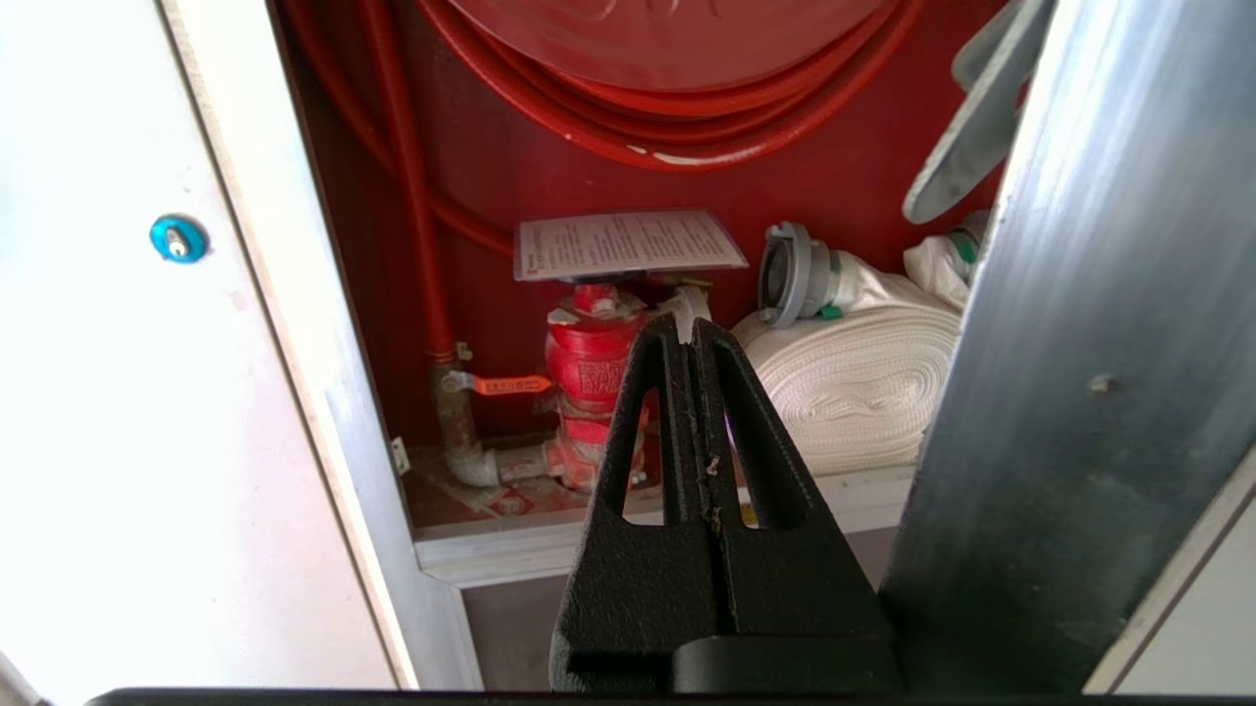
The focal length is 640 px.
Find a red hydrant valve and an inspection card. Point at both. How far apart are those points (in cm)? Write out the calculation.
Red hydrant valve: at (588, 363), depth ~ 61.1 cm
Inspection card: at (622, 243), depth ~ 58.7 cm
Difference in the image plane ~ 11.5 cm
Depth difference = 61.1 - 58.7 = 2.4 cm
Straight-line distance = sqrt(difference in the image plane**2 + depth difference**2) = sqrt(11.5**2 + 2.4**2) = 11.7 cm
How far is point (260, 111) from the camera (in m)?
0.405
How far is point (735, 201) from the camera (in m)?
0.681
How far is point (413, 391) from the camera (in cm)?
72.7
